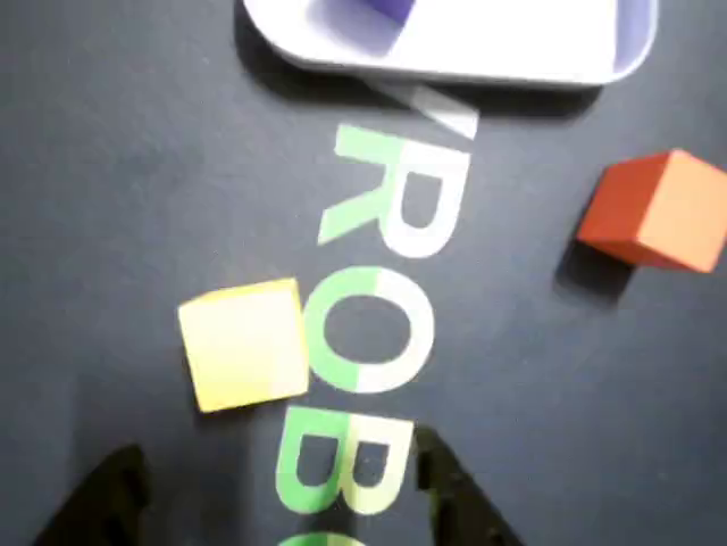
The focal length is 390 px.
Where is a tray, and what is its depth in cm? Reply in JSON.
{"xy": [511, 35], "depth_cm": 11.0}
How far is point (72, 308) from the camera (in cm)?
10.6
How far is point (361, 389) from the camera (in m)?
0.12
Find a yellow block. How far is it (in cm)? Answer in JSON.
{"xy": [244, 341], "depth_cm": 9.0}
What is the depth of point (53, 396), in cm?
10.9
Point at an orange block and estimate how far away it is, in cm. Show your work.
Pixel: (659, 213)
Edge pixels: (647, 265), (660, 153)
Apparent size = sqrt((660 - 647)^2 + (265 - 153)^2) = 113 px
True size: about 3.1 cm
Depth = focal length * true size / apparent size = 390 * 3.1 / 113 = 10.7 cm
